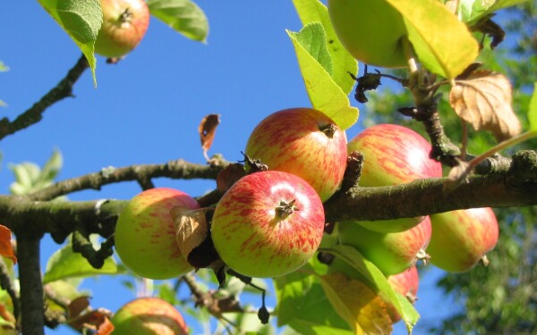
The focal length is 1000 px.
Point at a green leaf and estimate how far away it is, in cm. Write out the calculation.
Position in the image: (321, 79)
Endpoints: (300, 30), (345, 129)
Size in the image = √((345 − 300)² + (129 − 30)²) = 109 px
Actual size ≈ 7.1 cm
Distance = focal length × actual size / size in the image = 1000 × 7.1 / 109 = 65.1 cm
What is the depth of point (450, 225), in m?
0.79
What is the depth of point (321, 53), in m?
0.67
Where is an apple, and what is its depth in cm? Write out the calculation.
Position in the image: (268, 224)
Endpoints: (217, 250), (319, 197)
Size in the image = √((319 − 217)² + (250 − 197)²) = 115 px
Actual size ≈ 6.9 cm
Distance = focal length × actual size / size in the image = 1000 × 6.9 / 115 = 60.0 cm
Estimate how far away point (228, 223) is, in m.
0.59
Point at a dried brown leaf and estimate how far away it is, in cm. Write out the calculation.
Position in the image: (486, 104)
Endpoints: (457, 79), (517, 134)
Size in the image = √((517 − 457)² + (134 − 79)²) = 81 px
Actual size ≈ 4.4 cm
Distance = focal length × actual size / size in the image = 1000 × 4.4 / 81 = 54.3 cm
